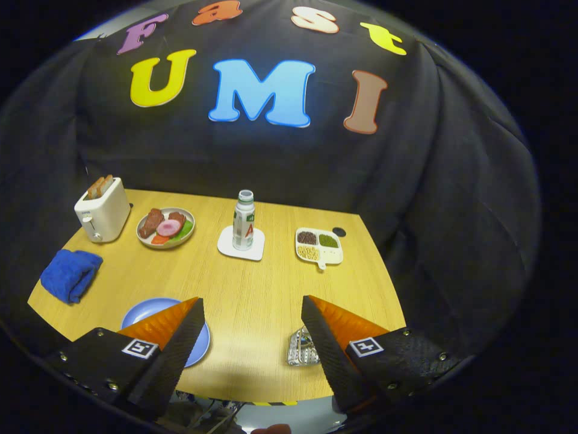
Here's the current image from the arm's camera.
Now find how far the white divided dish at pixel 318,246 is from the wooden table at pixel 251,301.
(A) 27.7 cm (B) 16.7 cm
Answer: A
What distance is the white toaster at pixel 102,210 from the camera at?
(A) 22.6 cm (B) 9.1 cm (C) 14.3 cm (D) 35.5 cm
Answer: D
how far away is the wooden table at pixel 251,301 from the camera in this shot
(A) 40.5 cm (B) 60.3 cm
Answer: A
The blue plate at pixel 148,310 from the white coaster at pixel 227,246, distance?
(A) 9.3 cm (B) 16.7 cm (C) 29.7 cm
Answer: C
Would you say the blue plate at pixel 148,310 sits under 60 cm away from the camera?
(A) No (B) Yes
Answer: B
